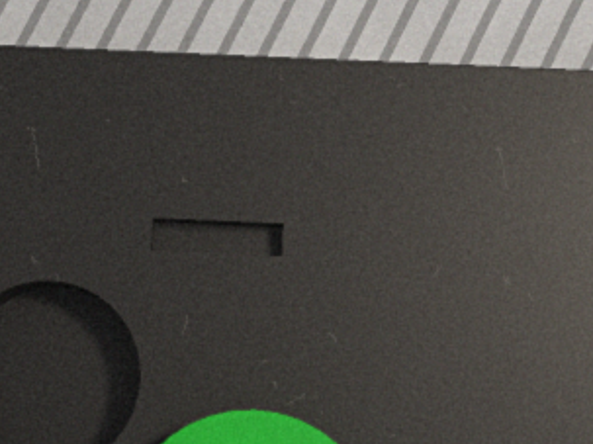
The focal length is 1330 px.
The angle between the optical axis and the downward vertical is 10 degrees.
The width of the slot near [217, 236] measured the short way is 0.7 cm.
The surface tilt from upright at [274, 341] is 90 degrees.
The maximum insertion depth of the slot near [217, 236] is 0.5 cm.
